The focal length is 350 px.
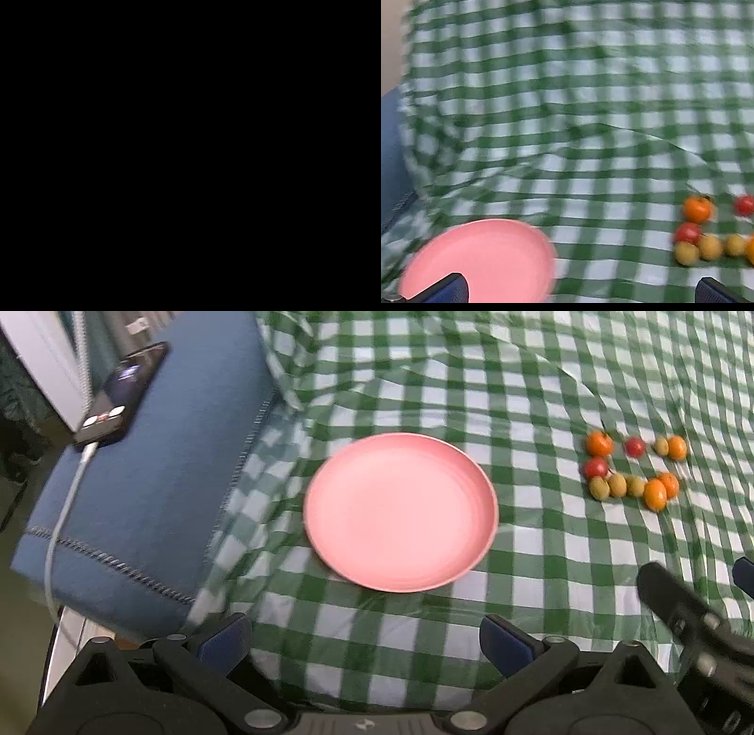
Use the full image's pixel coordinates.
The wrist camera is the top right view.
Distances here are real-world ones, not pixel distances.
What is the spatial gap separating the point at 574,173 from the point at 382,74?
865mm

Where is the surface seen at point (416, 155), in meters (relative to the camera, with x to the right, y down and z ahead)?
(-0.262, 0.002, 0.564)

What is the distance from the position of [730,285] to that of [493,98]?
1.866 ft

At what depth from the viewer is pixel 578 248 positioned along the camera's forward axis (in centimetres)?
43.0

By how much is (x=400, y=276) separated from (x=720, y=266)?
410 millimetres

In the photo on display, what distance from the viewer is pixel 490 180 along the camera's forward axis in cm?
58.5

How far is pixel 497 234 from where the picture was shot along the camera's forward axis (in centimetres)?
45.8

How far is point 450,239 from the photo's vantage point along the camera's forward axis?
1.473 feet

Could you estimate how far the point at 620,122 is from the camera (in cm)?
63.4

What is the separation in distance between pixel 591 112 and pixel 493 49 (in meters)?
0.255

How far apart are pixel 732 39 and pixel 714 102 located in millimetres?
148

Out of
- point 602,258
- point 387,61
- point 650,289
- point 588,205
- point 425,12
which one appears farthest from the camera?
point 387,61

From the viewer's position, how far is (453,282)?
0.113 meters

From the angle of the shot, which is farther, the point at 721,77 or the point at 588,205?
the point at 721,77

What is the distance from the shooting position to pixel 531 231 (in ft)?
1.443

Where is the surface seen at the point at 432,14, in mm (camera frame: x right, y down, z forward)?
(-306, -317, 706)

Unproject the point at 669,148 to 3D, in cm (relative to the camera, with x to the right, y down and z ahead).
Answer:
(16.7, -0.8, 56.1)

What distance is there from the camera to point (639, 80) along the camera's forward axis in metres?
0.650

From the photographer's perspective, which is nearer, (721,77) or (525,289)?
(525,289)

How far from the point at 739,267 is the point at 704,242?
0.170 feet

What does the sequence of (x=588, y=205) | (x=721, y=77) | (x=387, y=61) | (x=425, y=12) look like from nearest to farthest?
1. (x=588, y=205)
2. (x=721, y=77)
3. (x=425, y=12)
4. (x=387, y=61)

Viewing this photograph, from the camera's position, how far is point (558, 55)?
26.97 inches

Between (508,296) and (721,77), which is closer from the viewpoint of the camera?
(508,296)
